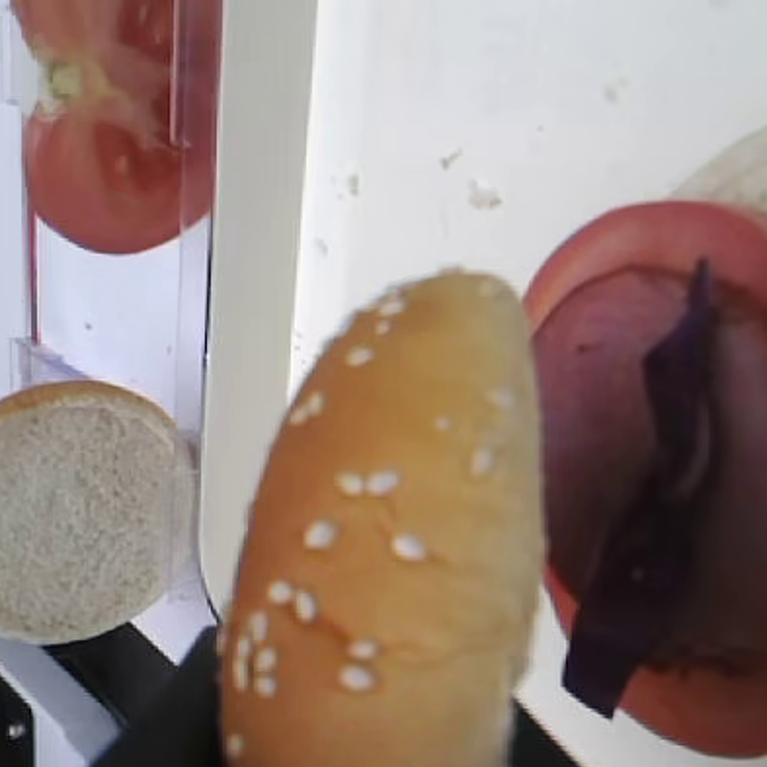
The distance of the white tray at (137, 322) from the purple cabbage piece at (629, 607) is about 25.0 centimeters.
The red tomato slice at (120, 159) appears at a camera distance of 26.7 centimeters.
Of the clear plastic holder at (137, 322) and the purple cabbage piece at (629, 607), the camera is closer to the purple cabbage piece.
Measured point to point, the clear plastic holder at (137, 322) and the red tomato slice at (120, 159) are 9.9 centimeters apart.
